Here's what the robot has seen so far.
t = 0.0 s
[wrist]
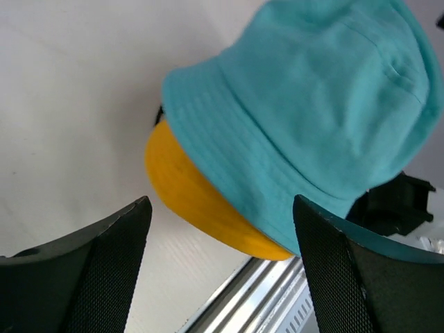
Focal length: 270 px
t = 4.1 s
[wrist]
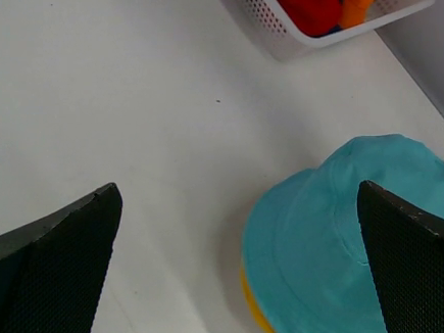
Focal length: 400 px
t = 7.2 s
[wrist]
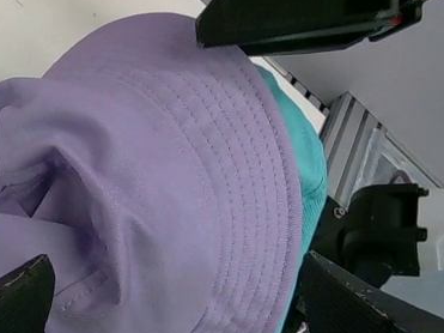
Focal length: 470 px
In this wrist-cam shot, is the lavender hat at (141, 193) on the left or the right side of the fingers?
left

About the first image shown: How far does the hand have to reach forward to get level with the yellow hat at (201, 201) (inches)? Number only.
0.7

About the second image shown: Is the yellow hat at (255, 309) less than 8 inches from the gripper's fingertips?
No.

